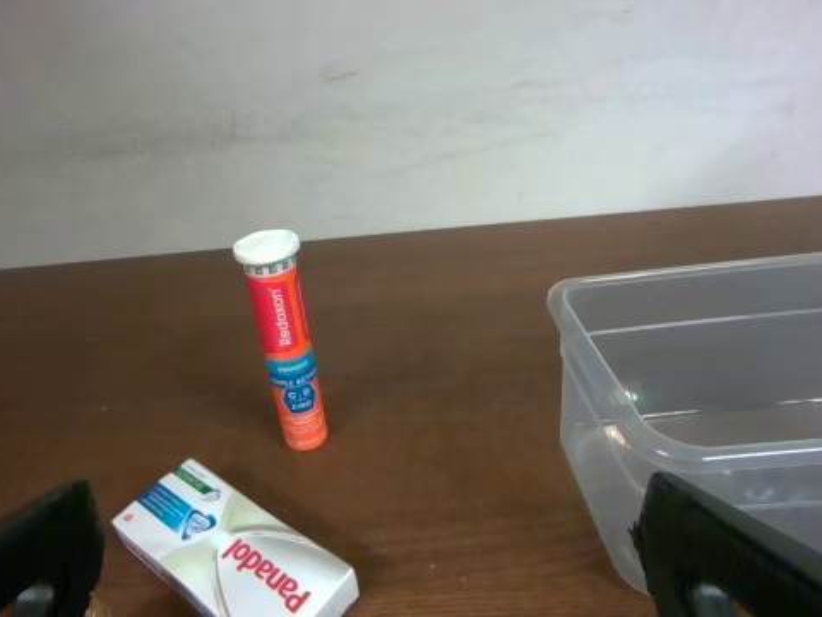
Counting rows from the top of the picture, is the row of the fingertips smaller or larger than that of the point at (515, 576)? Smaller.
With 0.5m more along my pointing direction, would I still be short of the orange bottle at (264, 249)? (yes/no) No.
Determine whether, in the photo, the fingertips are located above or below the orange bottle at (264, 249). Below.
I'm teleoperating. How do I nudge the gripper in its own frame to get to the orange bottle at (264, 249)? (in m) 0.054m left / 0.023m down / 0.193m forward.
